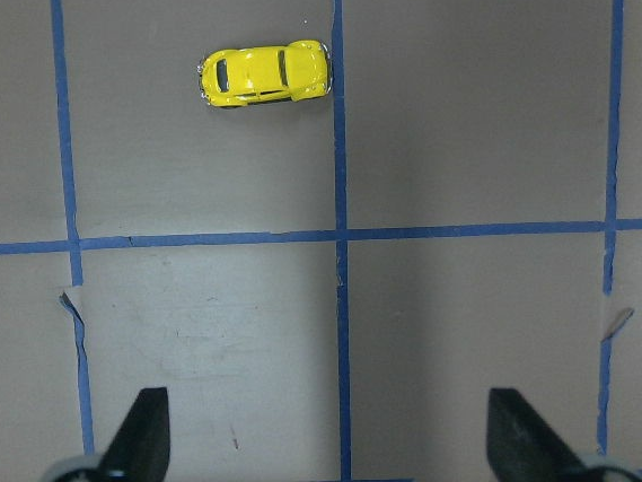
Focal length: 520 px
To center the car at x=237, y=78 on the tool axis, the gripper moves 52 millimeters to the left and 135 millimeters up.
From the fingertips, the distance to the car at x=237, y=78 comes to 313 millimeters.
